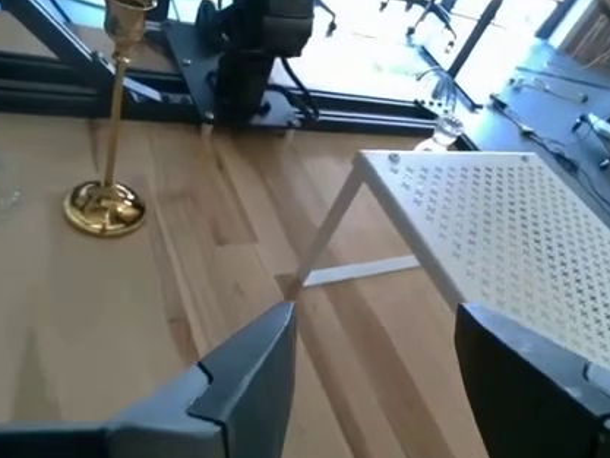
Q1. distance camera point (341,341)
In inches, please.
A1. 16.6 in

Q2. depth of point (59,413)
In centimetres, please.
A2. 30.8 cm

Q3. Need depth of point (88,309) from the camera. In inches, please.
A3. 14.3 in

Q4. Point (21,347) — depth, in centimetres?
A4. 32.8 cm

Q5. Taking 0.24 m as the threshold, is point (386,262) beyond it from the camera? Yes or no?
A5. yes

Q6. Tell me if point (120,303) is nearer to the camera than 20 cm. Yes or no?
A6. no

